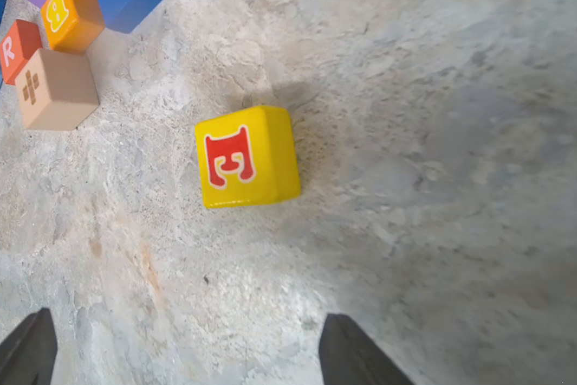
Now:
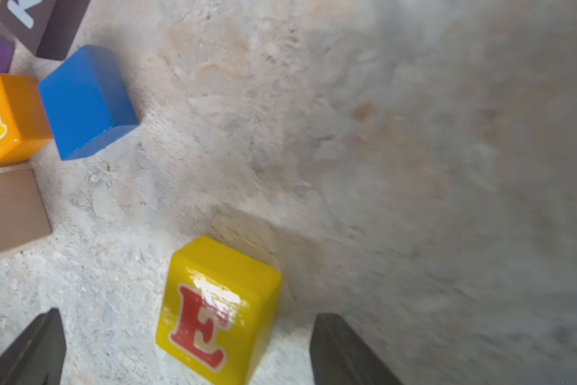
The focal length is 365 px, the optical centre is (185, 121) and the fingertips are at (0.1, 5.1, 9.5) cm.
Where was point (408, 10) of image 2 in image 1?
out of view
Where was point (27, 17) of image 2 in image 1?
out of view
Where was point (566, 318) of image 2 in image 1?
[481, 43]
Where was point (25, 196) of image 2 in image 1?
[81, 74]
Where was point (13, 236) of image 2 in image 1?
[69, 95]
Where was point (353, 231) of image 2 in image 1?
[320, 26]
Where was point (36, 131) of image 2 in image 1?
[90, 17]
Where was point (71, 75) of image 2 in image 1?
out of view
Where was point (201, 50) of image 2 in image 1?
out of view
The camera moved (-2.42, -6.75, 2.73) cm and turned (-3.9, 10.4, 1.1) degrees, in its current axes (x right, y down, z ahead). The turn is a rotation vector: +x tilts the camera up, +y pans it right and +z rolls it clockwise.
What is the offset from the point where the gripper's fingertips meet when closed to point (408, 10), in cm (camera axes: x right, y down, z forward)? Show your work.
Same point in image 1: out of view, so can't triangulate
Depth by eye ~ 9.3 cm
Right of the camera ~ 5.7 cm
Down from the camera ~ -2.6 cm
Offset = (right, down, depth) - fingertips = (5.7, -2.6, 9.3) - (0.1, 5.1, 9.5) = (5.6, -7.7, -0.2) cm
If I closed now, would that point be between the fingertips? no
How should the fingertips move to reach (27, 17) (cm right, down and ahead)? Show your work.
Same point in image 1: out of view, so can't triangulate
Depth by eye ~ 14.4 cm
Right of the camera ~ -6.3 cm
Down from the camera ~ -3.8 cm
Offset = (right, down, depth) - fingertips = (-6.3, -3.8, 14.4) - (0.1, 5.1, 9.5) = (-6.4, -8.9, 4.9) cm
If I closed now, would that point be between the fingertips? no
